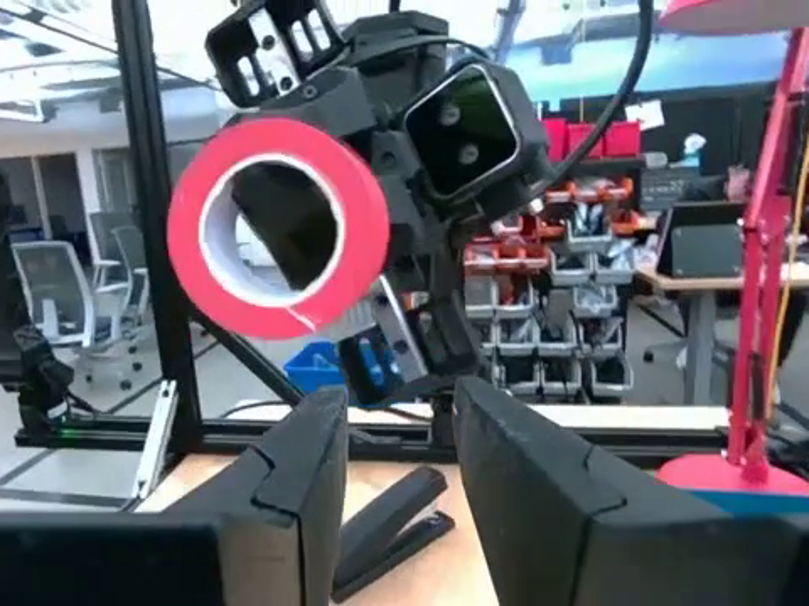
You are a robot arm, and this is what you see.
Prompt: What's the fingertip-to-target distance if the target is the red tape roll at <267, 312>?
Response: Estimated at 6.2 cm.

